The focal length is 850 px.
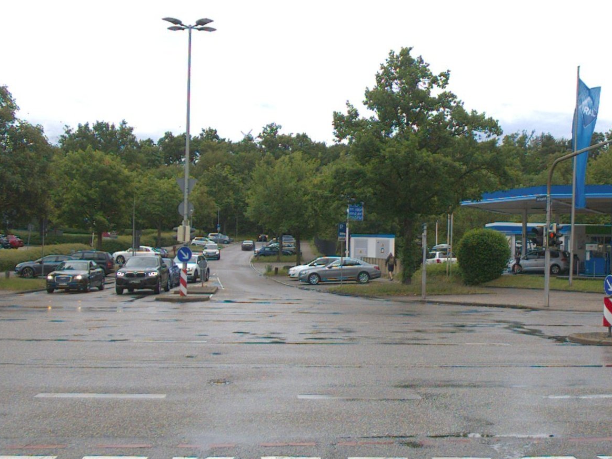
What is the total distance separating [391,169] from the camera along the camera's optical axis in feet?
127

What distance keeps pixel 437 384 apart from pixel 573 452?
3787mm

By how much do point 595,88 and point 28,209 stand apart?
92.6 ft

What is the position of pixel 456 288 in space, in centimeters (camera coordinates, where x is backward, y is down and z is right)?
(-4047, 268, 724)

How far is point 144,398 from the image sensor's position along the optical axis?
9.79 meters

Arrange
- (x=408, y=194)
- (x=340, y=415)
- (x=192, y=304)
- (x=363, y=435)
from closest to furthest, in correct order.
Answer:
(x=363, y=435) < (x=340, y=415) < (x=192, y=304) < (x=408, y=194)

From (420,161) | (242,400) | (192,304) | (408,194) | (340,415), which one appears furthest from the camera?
(408,194)

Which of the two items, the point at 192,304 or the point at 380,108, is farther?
the point at 380,108

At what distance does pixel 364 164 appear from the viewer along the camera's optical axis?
40.0 metres

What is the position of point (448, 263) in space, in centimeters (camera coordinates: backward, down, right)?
(-4891, 190, 826)

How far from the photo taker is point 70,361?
524 inches

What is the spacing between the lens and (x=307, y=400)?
9.78 metres

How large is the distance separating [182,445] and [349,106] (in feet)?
112

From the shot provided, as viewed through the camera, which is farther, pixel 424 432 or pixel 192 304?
pixel 192 304

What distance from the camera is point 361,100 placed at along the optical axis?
4151 cm

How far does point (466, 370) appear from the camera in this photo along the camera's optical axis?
42.4ft

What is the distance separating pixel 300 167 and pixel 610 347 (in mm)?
51151

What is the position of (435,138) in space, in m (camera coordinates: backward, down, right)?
(-39.95, -4.08, 6.12)

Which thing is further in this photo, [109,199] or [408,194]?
[109,199]

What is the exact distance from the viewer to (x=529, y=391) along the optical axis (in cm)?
1053

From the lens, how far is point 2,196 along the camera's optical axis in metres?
40.8

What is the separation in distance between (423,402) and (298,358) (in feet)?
14.7

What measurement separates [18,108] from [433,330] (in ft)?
98.7
